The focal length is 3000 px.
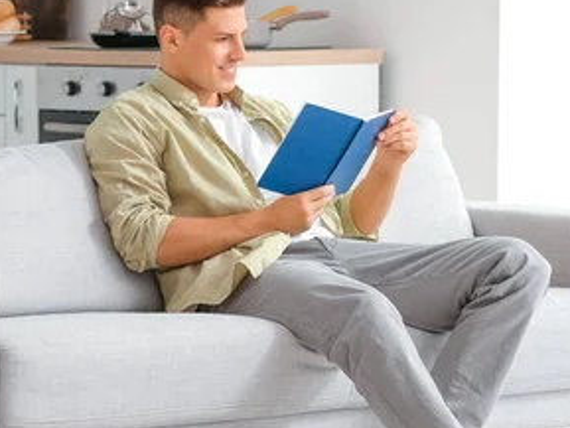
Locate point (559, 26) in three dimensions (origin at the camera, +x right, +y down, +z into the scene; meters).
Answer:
(0.70, -0.48, 7.66)

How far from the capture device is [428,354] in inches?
210

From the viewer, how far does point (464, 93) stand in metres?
7.58

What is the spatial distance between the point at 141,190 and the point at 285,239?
0.28 meters

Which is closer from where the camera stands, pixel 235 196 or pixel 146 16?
pixel 235 196

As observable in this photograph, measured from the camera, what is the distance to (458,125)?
300 inches

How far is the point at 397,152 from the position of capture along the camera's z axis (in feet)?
17.7

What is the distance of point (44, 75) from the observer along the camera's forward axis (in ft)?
25.5

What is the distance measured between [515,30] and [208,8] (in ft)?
7.41

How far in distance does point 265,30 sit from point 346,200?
6.68 feet

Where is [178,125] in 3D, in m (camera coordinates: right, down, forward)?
(-0.19, -0.16, 5.39)

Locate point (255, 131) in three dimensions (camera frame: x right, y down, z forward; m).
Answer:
(-0.06, -0.16, 5.67)

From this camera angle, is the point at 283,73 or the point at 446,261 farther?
the point at 283,73

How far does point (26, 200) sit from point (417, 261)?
28.1 inches

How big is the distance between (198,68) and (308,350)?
2.05 ft

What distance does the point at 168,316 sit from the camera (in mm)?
5138

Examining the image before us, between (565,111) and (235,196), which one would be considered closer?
(235,196)

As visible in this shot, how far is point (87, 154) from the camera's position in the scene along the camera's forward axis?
5.53 metres

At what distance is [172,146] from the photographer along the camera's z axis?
5355 mm

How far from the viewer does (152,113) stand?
5390mm

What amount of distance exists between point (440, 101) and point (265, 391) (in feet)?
8.82

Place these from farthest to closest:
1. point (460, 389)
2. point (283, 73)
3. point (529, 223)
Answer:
1. point (283, 73)
2. point (529, 223)
3. point (460, 389)

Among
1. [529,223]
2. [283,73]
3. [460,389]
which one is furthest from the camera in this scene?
[283,73]
